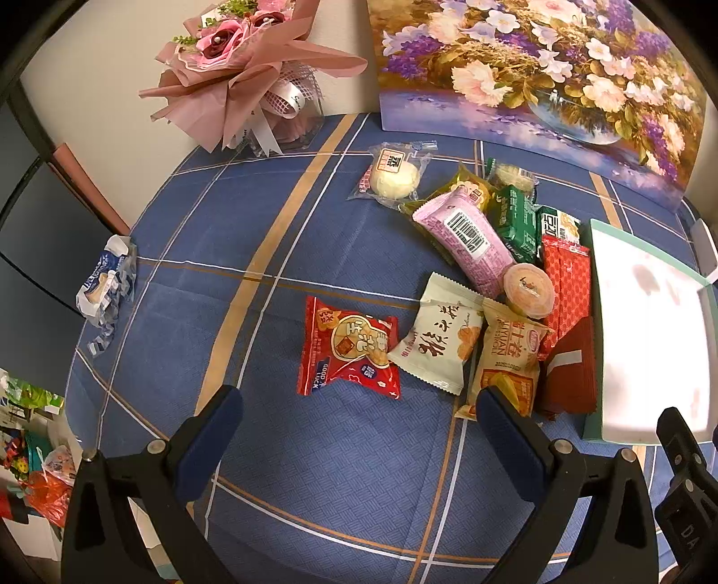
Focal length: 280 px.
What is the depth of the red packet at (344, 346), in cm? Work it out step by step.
Real size: about 6.1 cm
Edge pixels: (304, 345), (391, 348)
Size in pixels = sqrt((391 - 304)^2 + (348 - 345)^2) = 87 px
Depth = focal length * real size / size in pixels = 280 * 6.1 / 87 = 19.6 cm
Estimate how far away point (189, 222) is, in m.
0.370
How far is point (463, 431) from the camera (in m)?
0.187
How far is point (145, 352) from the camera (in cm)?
27.3
